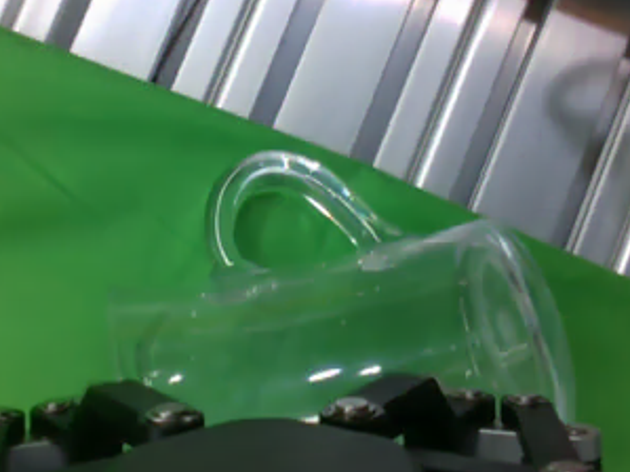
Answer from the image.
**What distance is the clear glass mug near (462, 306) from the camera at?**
Around 33.3 cm

